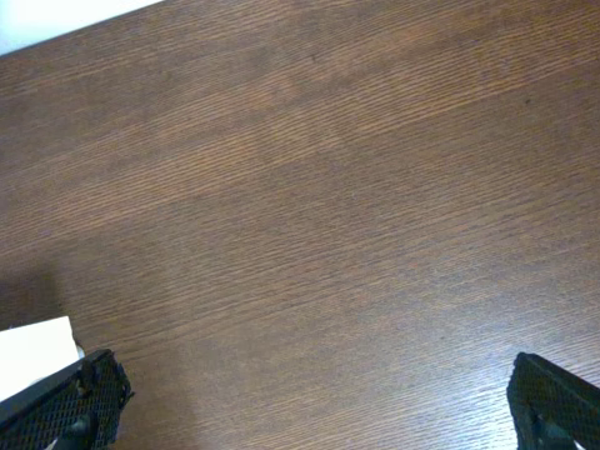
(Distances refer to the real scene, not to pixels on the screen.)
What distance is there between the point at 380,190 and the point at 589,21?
7.82 inches

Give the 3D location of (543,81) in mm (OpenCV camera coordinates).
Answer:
(180, -106, 291)

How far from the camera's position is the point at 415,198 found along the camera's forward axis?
29.8 cm

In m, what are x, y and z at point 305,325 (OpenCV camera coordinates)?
(0.004, 0.075, 0.304)

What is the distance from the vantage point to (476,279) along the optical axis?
29.3cm

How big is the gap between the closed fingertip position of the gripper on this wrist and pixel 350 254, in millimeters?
210

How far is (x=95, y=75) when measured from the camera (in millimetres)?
321

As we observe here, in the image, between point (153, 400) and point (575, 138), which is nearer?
point (575, 138)

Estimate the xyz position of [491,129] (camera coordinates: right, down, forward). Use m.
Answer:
(0.142, -0.071, 0.294)

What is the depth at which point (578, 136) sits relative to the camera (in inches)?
11.36

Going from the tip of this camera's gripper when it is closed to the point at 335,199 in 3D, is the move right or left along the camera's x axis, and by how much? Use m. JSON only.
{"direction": "right", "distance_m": 0.024}

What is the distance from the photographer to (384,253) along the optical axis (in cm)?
30.0

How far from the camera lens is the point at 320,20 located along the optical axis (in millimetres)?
307

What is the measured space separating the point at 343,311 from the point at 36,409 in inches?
9.75

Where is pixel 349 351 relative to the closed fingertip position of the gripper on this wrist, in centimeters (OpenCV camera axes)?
(3.4, 6.0, 20.6)

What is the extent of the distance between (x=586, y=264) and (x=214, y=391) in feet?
0.957

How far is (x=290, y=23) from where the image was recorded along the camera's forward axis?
309 millimetres

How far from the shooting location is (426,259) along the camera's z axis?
0.974ft

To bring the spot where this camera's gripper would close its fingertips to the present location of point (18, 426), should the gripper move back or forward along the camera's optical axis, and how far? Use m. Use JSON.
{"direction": "back", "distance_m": 0.030}

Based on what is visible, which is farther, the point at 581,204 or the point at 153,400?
the point at 153,400

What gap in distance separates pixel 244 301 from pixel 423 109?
197 millimetres

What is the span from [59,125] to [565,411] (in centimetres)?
36.4

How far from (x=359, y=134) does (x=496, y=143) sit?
10.2 centimetres

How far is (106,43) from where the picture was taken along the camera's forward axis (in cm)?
32.1
